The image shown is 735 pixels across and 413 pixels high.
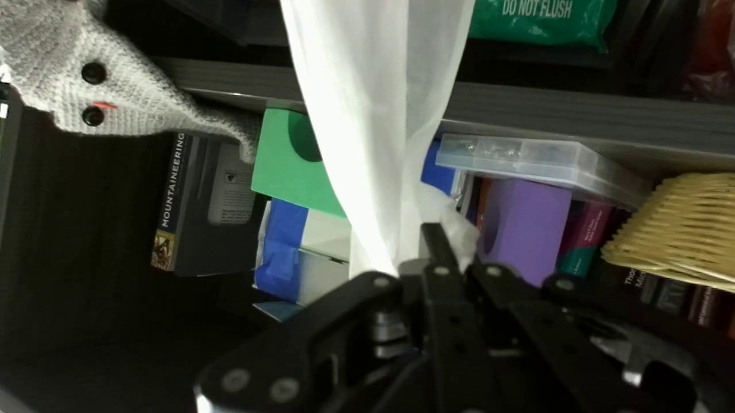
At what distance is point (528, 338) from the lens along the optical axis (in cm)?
9.3

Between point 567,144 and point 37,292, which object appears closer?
point 567,144

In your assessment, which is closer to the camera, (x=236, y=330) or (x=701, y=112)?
(x=701, y=112)

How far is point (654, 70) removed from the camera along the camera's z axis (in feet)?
1.235

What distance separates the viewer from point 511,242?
0.272 metres

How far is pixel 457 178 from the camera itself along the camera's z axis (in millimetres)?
335

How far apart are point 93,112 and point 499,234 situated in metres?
0.370

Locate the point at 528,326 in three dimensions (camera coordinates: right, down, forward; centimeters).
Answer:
(3.6, 2.7, 9.5)

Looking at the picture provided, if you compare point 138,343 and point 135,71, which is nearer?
point 135,71

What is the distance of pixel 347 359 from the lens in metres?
0.109

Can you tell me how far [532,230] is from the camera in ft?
0.887

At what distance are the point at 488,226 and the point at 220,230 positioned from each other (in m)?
0.433

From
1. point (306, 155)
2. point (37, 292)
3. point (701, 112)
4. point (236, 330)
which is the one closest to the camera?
point (701, 112)

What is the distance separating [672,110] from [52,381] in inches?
24.30

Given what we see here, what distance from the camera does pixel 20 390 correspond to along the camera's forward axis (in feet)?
1.460

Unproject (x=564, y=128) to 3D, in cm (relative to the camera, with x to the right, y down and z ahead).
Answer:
(10.8, -4.3, 23.2)

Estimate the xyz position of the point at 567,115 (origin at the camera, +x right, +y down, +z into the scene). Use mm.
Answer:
(110, -50, 232)

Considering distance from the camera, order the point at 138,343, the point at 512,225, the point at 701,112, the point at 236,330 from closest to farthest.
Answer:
the point at 701,112
the point at 512,225
the point at 138,343
the point at 236,330

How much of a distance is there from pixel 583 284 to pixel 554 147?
0.147 metres

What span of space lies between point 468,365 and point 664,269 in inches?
7.70

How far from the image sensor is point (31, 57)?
1.190ft

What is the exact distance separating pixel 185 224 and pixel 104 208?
0.104 metres

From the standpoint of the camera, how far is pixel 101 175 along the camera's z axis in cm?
55.0
